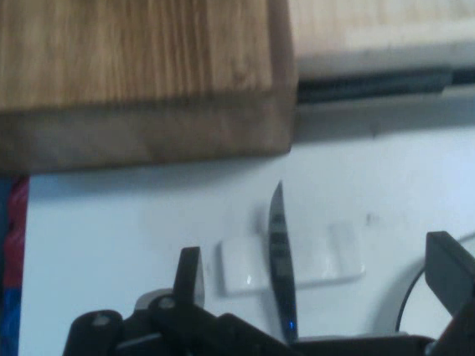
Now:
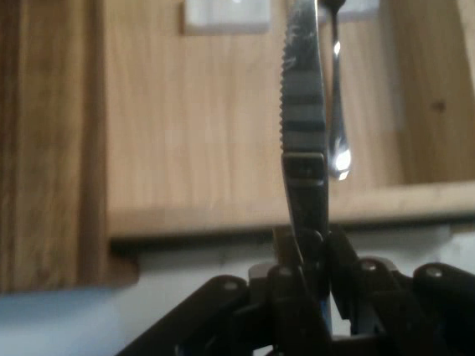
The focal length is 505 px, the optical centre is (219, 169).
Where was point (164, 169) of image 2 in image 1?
[313, 40]
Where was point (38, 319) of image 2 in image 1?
[193, 190]
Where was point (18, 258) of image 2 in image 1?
[213, 64]
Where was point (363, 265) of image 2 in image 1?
on the gripper
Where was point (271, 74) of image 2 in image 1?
out of view
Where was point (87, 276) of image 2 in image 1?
[281, 79]
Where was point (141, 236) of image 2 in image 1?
[319, 63]
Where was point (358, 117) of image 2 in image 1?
out of view
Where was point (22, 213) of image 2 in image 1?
[214, 25]
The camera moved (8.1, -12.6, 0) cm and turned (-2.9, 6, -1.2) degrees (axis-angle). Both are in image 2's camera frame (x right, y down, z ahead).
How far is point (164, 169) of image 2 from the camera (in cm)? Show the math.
In image 1: (313, 40)
Lens distortion: small
With the camera's turn undone = (313, 40) rotated by (2.9, -6, 1.2) degrees = (263, 16)
Parallax in y = 16 - 169 = -153 px
Pixels from centre = 16 - 169 = -153 px
Depth = (focal length * move down - pixels from centre * move ahead) / parallax = (505 * (-12.6) - (-153) * 0) / (-153) = (-6363 - 0) / (-153) = -6363 / (-153) = 41.6 cm
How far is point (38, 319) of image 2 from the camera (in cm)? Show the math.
In image 1: (193, 190)
Lens distortion: small
With the camera's turn undone = (193, 190) rotated by (2.9, -6, 1.2) degrees = (139, 163)
Parallax in y = 163 - 319 = -156 px
Pixels from centre = 163 - 169 = -6 px
Depth = (focal length * move down - pixels from centre * move ahead) / parallax = (505 * (-12.6) - (-6) * 0) / (-156) = (-6363 - 0) / (-156) = -6363 / (-156) = 40.8 cm
